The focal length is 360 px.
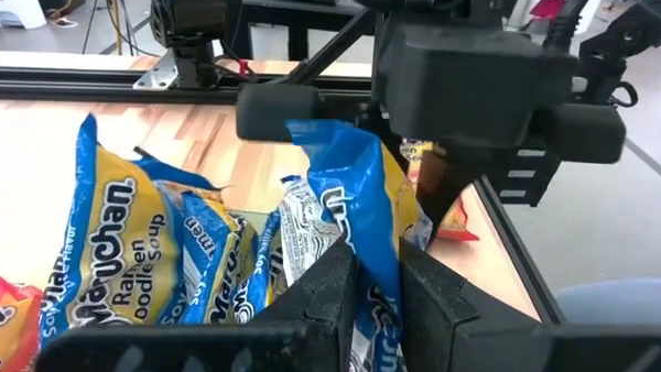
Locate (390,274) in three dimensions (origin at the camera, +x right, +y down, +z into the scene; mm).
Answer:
(15, 22, 88)

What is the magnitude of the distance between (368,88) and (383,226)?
0.498 meters

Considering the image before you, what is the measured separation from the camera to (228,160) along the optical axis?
0.422 meters

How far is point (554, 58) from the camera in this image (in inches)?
4.31

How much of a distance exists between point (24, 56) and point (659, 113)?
10.460 ft

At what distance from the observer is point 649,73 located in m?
2.842

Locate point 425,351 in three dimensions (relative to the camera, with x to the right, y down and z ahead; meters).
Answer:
(0.019, 0.034, 0.072)

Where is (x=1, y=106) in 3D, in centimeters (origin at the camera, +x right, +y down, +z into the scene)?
(-45.3, -11.0, 49.9)

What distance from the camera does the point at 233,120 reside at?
493 millimetres

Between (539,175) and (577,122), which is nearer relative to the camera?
(577,122)

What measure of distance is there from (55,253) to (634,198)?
2128 millimetres

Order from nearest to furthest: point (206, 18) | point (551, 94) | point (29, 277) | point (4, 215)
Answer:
point (551, 94), point (29, 277), point (4, 215), point (206, 18)

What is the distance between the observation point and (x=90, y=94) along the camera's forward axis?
0.518 meters

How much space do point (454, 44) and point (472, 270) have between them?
24.2cm

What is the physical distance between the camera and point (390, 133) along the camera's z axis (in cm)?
17.9

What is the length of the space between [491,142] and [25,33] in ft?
13.634

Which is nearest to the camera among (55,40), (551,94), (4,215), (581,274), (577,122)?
(551,94)

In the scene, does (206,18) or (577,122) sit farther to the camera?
(206,18)

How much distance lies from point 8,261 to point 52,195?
0.084 m

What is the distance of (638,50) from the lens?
1.551 feet

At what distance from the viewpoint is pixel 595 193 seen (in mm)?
1649

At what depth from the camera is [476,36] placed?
0.122m

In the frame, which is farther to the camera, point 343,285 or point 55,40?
point 55,40
